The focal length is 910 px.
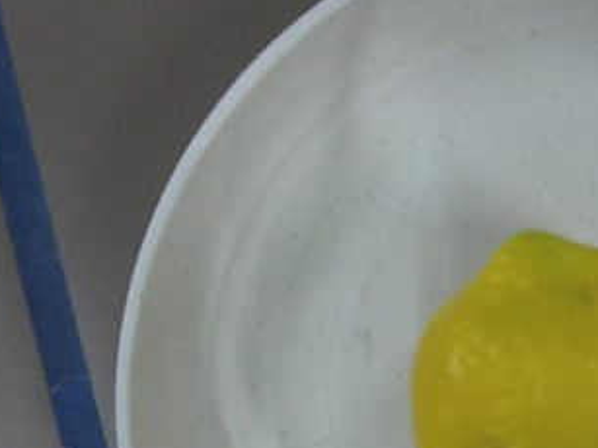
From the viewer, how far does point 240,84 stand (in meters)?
0.175

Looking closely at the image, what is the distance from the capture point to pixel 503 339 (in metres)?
0.145

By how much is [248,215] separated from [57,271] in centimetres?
4.9

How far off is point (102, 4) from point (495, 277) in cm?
10.7

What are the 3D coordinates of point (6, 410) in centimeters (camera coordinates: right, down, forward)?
(-6.7, 4.3, 21.7)

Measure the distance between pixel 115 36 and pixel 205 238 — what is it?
0.050 meters

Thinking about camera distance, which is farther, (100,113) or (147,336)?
(100,113)

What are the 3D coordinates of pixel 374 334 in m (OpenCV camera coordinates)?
(0.017, 0.025, 0.201)

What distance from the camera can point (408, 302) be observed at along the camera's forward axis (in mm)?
199

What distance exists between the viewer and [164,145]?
20.6 centimetres

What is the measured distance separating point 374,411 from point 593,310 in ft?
0.241

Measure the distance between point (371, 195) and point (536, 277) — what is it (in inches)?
2.20

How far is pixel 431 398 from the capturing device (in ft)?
0.502

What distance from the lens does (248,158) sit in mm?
187

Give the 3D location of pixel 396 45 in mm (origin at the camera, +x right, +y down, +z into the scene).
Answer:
(20, -36, 185)

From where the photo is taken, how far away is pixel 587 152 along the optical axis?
0.191 meters

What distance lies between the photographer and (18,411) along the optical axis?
217mm

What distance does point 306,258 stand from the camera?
20.0 centimetres

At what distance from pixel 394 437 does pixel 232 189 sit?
0.067 metres
